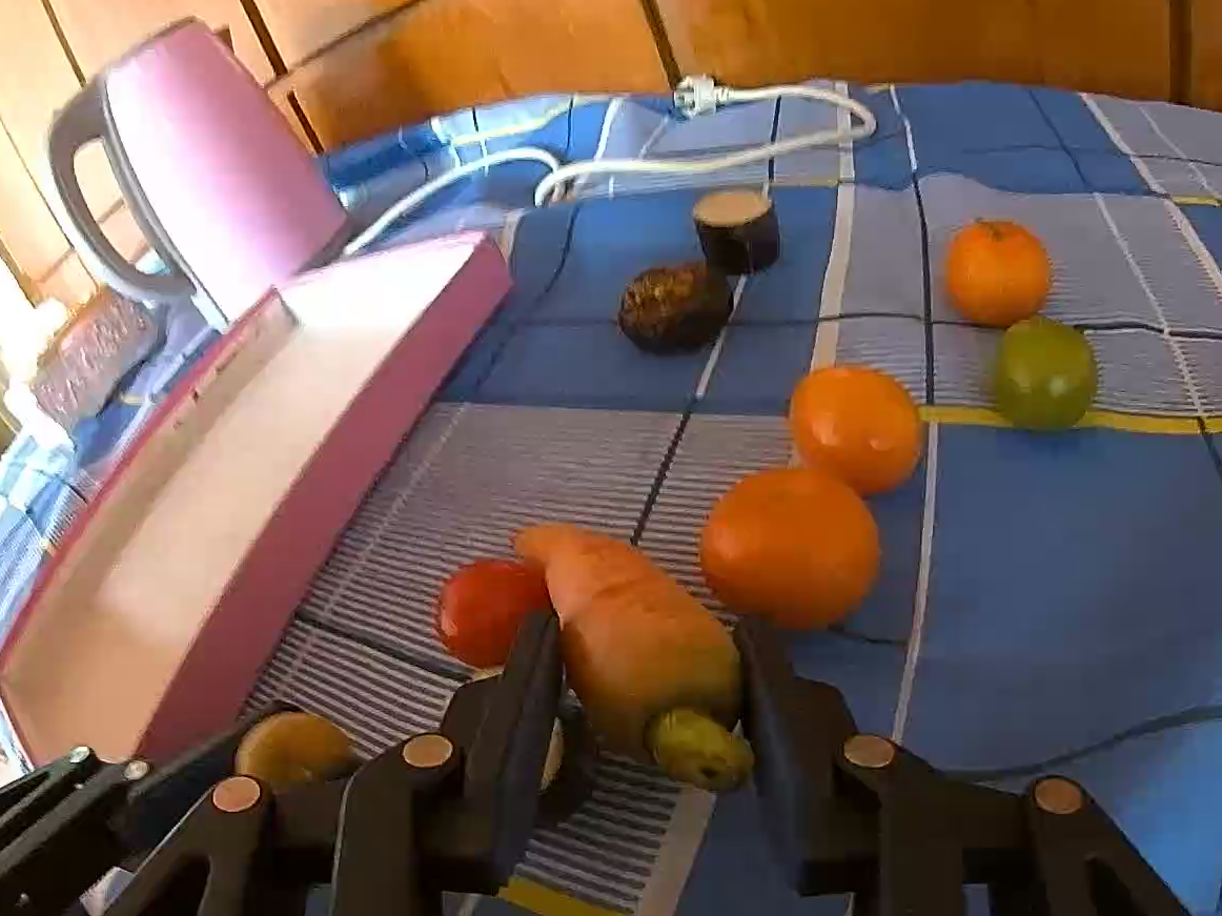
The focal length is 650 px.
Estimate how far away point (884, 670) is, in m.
0.134
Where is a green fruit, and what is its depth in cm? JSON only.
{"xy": [1047, 368], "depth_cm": 15.4}
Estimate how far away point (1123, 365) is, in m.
0.172
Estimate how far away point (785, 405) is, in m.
0.207
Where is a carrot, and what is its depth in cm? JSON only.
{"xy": [650, 663], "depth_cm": 10.1}
